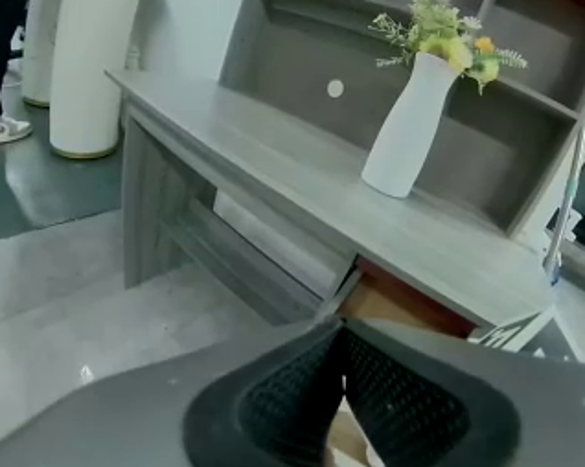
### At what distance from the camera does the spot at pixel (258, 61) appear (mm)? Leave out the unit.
777

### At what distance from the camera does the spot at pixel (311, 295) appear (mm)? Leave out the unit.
761

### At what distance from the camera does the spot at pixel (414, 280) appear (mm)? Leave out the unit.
271

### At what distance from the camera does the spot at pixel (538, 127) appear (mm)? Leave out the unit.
432

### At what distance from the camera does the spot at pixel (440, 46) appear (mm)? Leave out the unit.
308

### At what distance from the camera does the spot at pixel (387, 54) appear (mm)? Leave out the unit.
573

